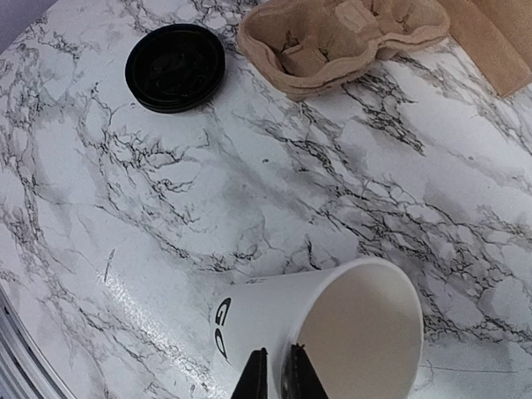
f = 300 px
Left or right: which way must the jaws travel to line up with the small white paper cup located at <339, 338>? Confirmed: right.
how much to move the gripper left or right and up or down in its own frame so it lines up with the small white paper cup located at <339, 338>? Move 3.6 cm right and 4.8 cm down.
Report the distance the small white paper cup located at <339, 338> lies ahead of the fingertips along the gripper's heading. About 4.9 cm, forward only.
